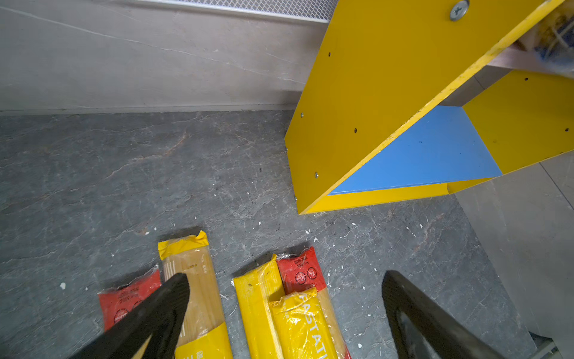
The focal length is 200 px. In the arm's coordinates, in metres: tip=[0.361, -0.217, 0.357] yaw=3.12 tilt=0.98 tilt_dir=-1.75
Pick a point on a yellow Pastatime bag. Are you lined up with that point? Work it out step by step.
Yellow Pastatime bag: pixel (301, 327)
Where the gripper would land if lowered straight down: (244, 285)
Gap right in the picture: about 0.099 m
Gap up in the picture: about -0.058 m
Picture right, in the arm's axes = (cos(yaw), sin(yaw)) = (cos(3.12), sin(3.12)) = (-1.000, 0.022)
Picture up, in the arm's axes = (-sin(yaw), cos(yaw)) = (-0.022, -1.000)
Move = gap right * picture right + gap up * picture up = 0.099 * (-1.000, 0.022) + (-0.058) * (-0.022, -1.000) = (-0.098, 0.060) m
Goal = tip + move = (0.361, -0.217) + (-0.098, 0.060) = (0.263, -0.157) m
Length of the move = sqrt((-0.098)^2 + 0.060^2) = 0.115 m
Lined up (within 0.02 m)? 0.115 >= 0.02, so no
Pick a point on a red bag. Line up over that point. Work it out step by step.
Red bag: pixel (118, 301)
Where the gripper would land if lowered straight down: (244, 285)
Gap right in the picture: about -0.193 m
Gap up in the picture: about -0.018 m
Picture right, in the arm's axes = (cos(yaw), sin(yaw)) = (cos(3.12), sin(3.12)) = (-1.000, 0.022)
Picture up, in the arm's axes = (-sin(yaw), cos(yaw)) = (-0.022, -1.000)
Move = gap right * picture right + gap up * picture up = -0.193 * (-1.000, 0.022) + (-0.018) * (-0.022, -1.000) = (0.193, 0.014) m
Goal = tip + move = (0.361, -0.217) + (0.193, 0.014) = (0.554, -0.203) m
Length of the move = sqrt(0.193^2 + 0.014^2) = 0.194 m
Lined up to begin with (within 0.02 m)? 0.194 >= 0.02, so no
